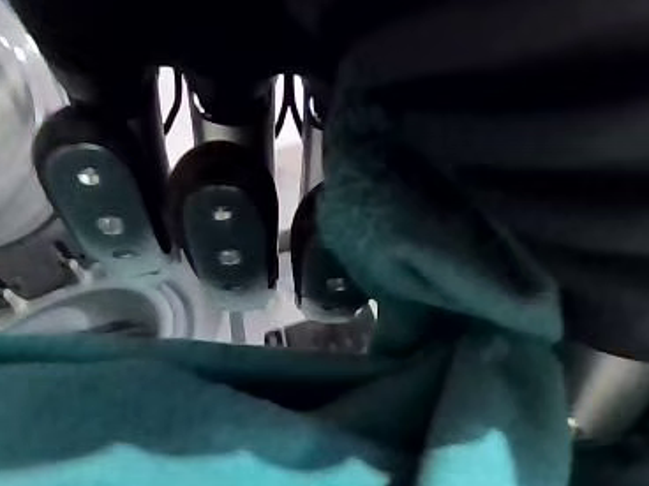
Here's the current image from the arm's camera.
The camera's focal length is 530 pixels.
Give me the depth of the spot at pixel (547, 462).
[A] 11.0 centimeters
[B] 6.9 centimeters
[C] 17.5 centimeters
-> [B] 6.9 centimeters
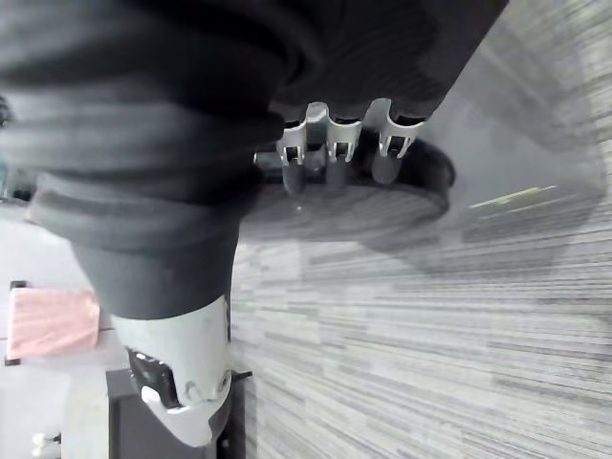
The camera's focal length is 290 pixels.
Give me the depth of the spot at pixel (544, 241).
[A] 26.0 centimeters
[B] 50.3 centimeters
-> [B] 50.3 centimeters
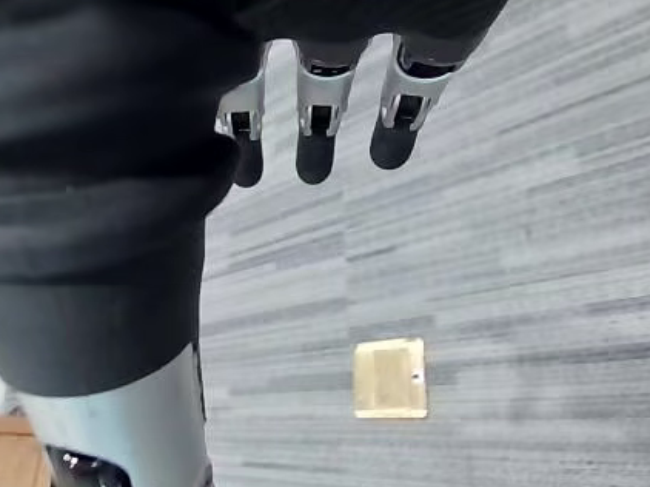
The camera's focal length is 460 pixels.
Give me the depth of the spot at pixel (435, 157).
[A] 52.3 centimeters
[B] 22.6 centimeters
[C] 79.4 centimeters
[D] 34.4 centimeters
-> [C] 79.4 centimeters
